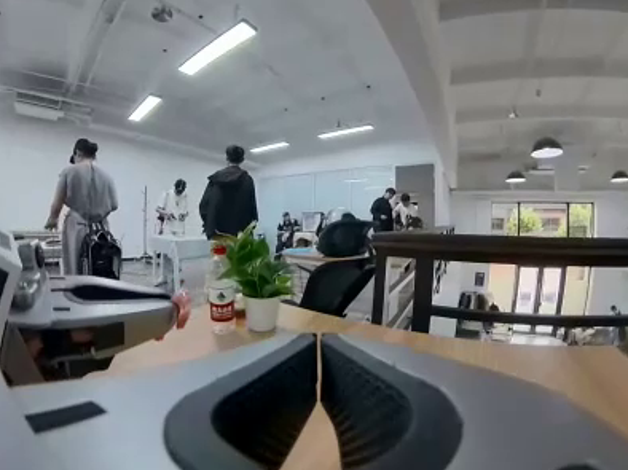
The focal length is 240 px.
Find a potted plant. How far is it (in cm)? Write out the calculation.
Location: (265, 281)
Edge pixels: (240, 234), (276, 317)
Size in pixels = sqrt((276 - 240)^2 + (317 - 234)^2) = 90 px
Actual size: about 24.0 cm
Distance from the camera = focal length * actual size / size in pixels = 240 * 24.0 / 90 = 64.0 cm
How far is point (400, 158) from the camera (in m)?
5.437
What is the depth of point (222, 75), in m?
3.921
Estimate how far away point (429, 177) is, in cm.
510.8
